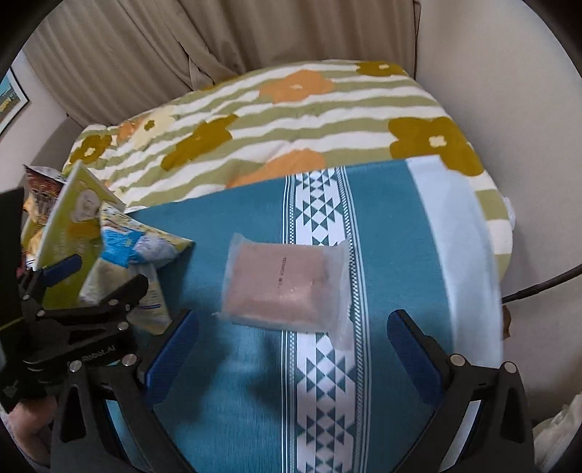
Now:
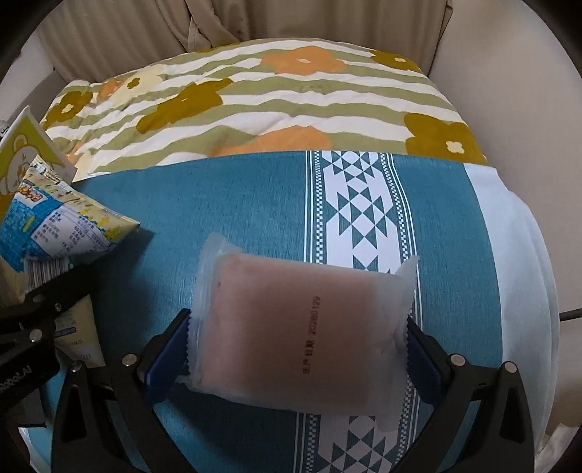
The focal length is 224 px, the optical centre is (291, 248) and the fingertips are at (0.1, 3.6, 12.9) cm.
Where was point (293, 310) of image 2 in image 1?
[273, 265]
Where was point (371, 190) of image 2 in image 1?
[326, 195]
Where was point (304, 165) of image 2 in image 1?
[284, 186]
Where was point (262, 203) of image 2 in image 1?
[259, 213]
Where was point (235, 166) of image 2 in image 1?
[243, 194]
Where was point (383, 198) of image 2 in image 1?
[333, 198]
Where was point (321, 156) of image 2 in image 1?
[295, 178]
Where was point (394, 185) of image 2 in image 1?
[344, 188]
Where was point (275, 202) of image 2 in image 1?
[267, 212]
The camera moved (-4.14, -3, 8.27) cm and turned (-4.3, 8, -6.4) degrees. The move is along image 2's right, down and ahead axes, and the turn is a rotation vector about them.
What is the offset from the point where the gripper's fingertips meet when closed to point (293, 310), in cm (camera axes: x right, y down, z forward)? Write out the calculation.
In image 1: (273, 265)
Lens distortion: small
Corrected for the turn = (273, 265) rotated by (4.3, -8, 6.4) degrees = (240, 244)
Parallax in y = 244 - 310 = -66 px
Pixels from centre = 244 - 248 = -4 px
Depth = (focal length · move down - pixels from centre · move ahead) / parallax = (224 · (-3) - (-4) · 8.27) / (-66) = (-672 - (-33.08)) / (-66) = -638.92 / (-66) = 9.7 cm
Right of the camera = (x - centre x) · depth / focal length = (293 - 291) · 9.7 / 224 = 0.1 cm
Down from the camera = (y - centre y) · depth / focal length = (310 - 248) · 9.7 / 224 = 2.7 cm
Offset = (right, down, depth) - fingertips = (0.1, 2.7, 9.7) - (0.1, 3.6, 12.9) = (0.0, -0.9, -3.2) cm
Between the fingers? maybe
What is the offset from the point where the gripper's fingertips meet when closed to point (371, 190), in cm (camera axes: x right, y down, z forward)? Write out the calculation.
In image 1: (326, 195)
Lens distortion: small
Corrected for the turn = (326, 195) rotated by (4.3, -8, 6.4) degrees = (302, 180)
Parallax in x = 302 - 371 = -69 px
Pixels from centre = 302 - 291 = 11 px
Depth = (focal length · move right - pixels from centre · move ahead) / parallax = (224 · (-4.14) - 11 · 8.27) / (-69) = (-927.36 - 90.97) / (-69) = -1018.33 / (-69) = 14.8 cm
Right of the camera ≈ 5.7 cm
Down from the camera ≈ -4.2 cm
Offset = (right, down, depth) - fingertips = (5.7, -4.2, 14.8) - (0.1, 3.6, 12.9) = (5.6, -7.8, 1.9) cm
Between the fingers? no
